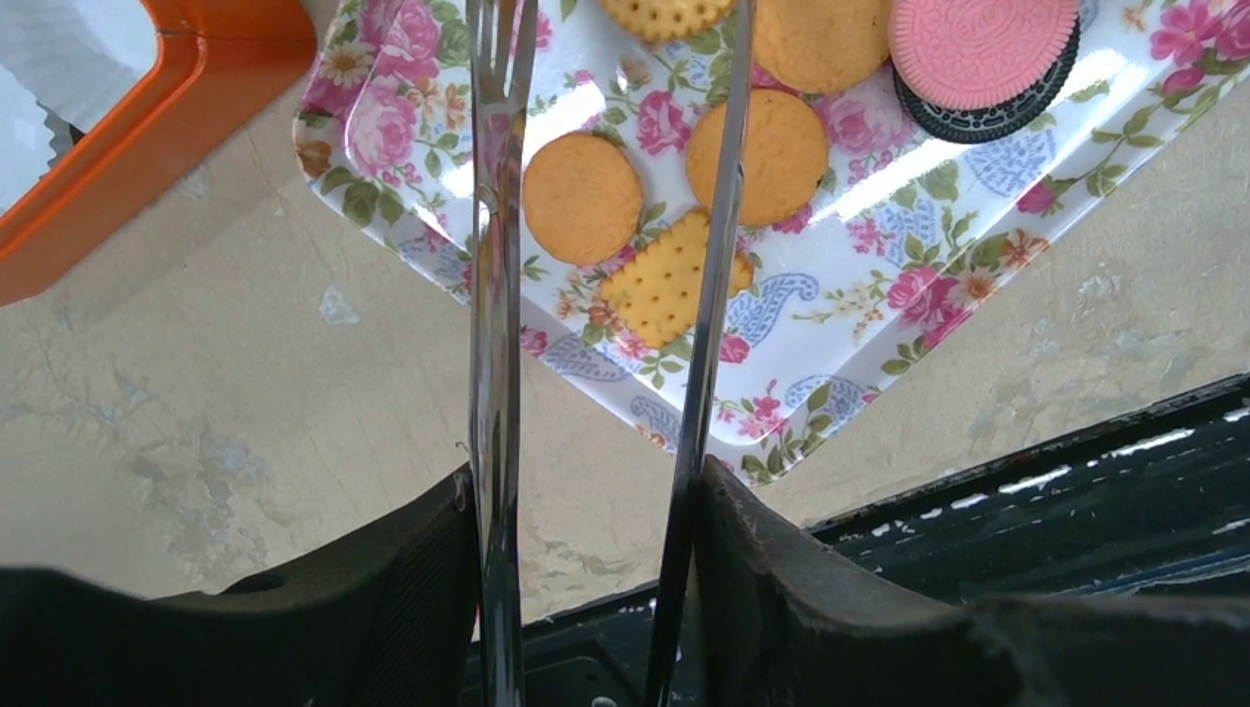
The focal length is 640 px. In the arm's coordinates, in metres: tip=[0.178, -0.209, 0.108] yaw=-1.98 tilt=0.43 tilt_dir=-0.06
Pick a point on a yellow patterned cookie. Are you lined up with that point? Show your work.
Yellow patterned cookie: pixel (649, 290)
Going straight down, the gripper lands at: (649, 330)
Gap right in the picture ≈ 0.000 m
Gap up in the picture ≈ 0.015 m
Picture right, in the arm's axes = (cos(yaw), sin(yaw)) = (cos(-1.98), sin(-1.98)) = (-0.398, -0.917)
Picture up, in the arm's axes = (-sin(yaw), cos(yaw)) = (0.917, -0.398)
Move = gap right × picture right + gap up × picture up = 0.000 × (-0.398, -0.917) + 0.015 × (0.917, -0.398) = (0.014, -0.006) m
New position = tip + move = (0.178, -0.209) + (0.014, -0.006) = (0.192, -0.215) m
Distance to move = √(0.014² + (-0.006)²) = 0.015 m
Lined up (within 0.02 m)? 0.015 < 0.02, so yes
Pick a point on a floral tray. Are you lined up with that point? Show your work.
Floral tray: pixel (935, 214)
Going straight down, the gripper lands at: (649, 330)
Gap right in the picture ≈ 0.091 m
Gap up in the picture ≈ 0.044 m
Picture right, in the arm's axes = (cos(yaw), sin(yaw)) = (cos(-1.98), sin(-1.98)) = (-0.398, -0.917)
Picture up, in the arm's axes = (-sin(yaw), cos(yaw)) = (0.917, -0.398)
Move = gap right × picture right + gap up × picture up = 0.091 × (-0.398, -0.917) + 0.044 × (0.917, -0.398) = (0.004, -0.101) m
New position = tip + move = (0.178, -0.209) + (0.004, -0.101) = (0.182, -0.310) m
Distance to move = √(0.004² + (-0.101)²) = 0.101 m
Lined up (within 0.02 m)? 0.101 ≥ 0.02, so no
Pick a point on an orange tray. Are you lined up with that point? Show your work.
Orange tray: pixel (236, 44)
Going straight down, the gripper lands at: (649, 330)
Gap right in the picture ≈ -0.116 m
Gap up in the picture ≈ 0.091 m
Picture right, in the arm's axes = (cos(yaw), sin(yaw)) = (cos(-1.98), sin(-1.98)) = (-0.398, -0.917)
Picture up, in the arm's axes = (-sin(yaw), cos(yaw)) = (0.917, -0.398)
Move = gap right × picture right + gap up × picture up = -0.116 × (-0.398, -0.917) + 0.091 × (0.917, -0.398) = (0.130, 0.070) m
New position = tip + move = (0.178, -0.209) + (0.130, 0.070) = (0.308, -0.139) m
Distance to move = √(0.130² + 0.070²) = 0.148 m
Lined up (within 0.02 m)? 0.148 ≥ 0.02, so no
